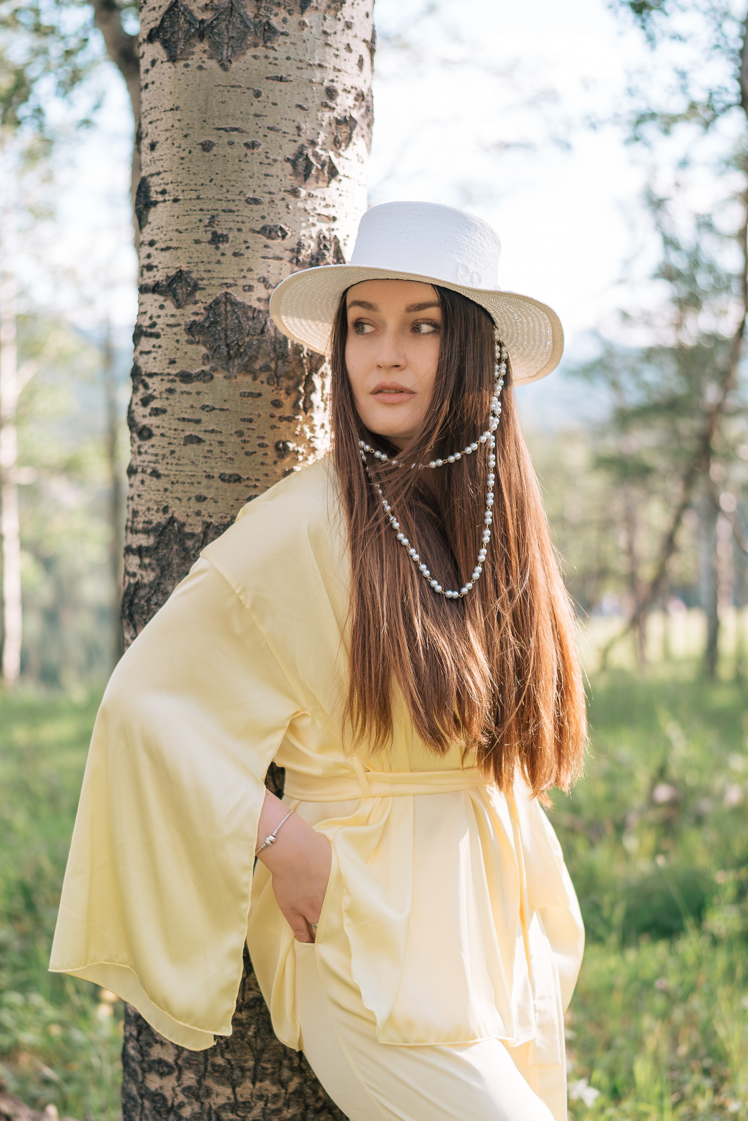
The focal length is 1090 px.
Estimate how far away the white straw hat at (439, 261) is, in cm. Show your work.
Opposite edges: (270, 297), (562, 341)
Real size ≈ 34.0 cm
Apparent size = √((562 - 270)² + (341 - 297)²) = 295 px
Depth = focal length × real size / apparent size = 1090 × 34.0 / 295 = 125.6 cm
